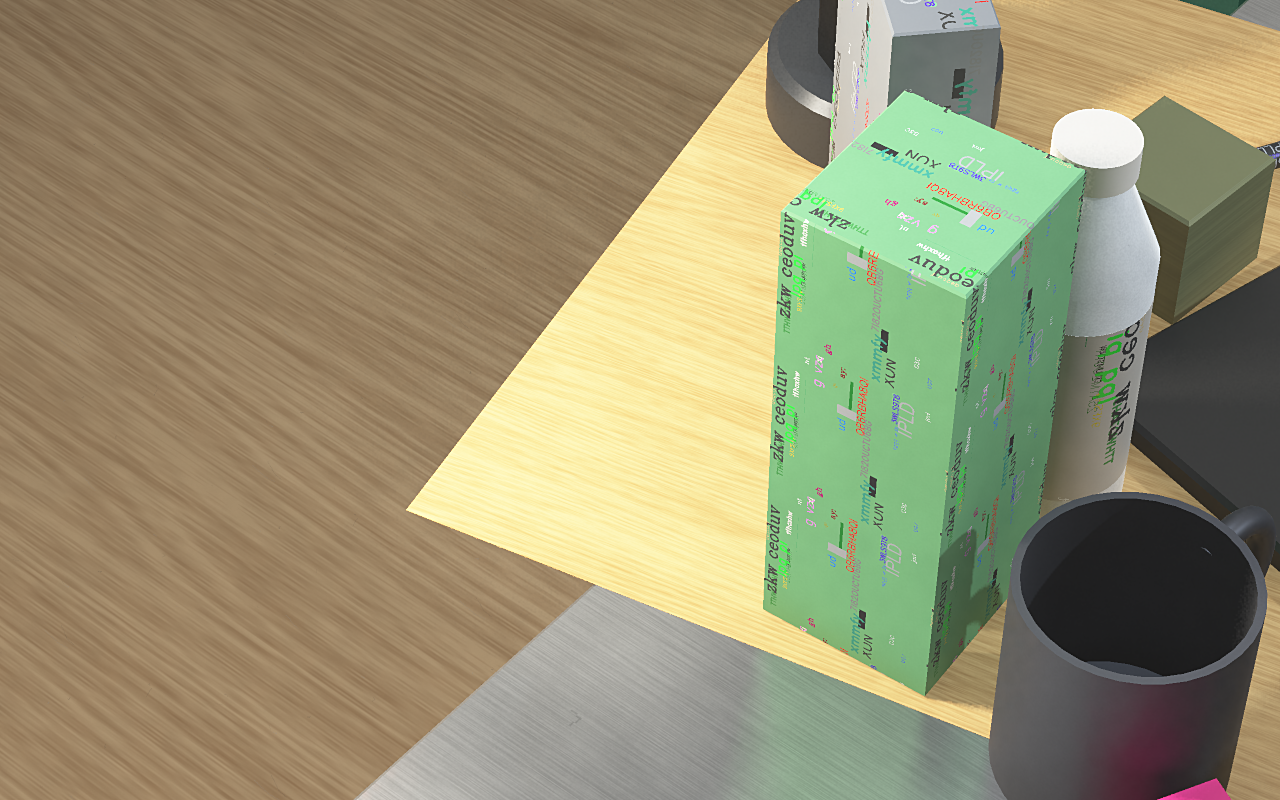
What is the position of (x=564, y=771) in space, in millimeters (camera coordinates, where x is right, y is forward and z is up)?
(-25, 1051, -125)

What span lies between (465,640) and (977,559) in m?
1.13

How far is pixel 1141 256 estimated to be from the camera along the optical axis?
1049mm

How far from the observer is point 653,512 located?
113.3 cm

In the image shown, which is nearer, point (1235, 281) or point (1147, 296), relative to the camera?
point (1147, 296)

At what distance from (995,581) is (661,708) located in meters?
0.12

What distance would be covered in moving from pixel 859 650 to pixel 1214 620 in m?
0.12

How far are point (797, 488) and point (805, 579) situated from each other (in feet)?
0.14

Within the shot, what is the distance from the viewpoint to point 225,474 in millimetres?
2269

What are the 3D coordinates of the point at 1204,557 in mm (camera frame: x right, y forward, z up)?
(185, 1025, -52)

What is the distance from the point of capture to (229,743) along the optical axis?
2.10 metres

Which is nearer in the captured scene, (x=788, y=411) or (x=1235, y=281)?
(x=788, y=411)

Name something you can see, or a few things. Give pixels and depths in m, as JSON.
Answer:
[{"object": "box", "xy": [915, 383], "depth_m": 0.976}]

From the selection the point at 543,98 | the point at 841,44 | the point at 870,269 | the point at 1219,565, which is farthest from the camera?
the point at 543,98

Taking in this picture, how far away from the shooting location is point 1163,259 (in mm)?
1183

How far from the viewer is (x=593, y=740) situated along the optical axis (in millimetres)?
1060

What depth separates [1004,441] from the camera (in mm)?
1026

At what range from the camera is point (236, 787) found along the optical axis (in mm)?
2070
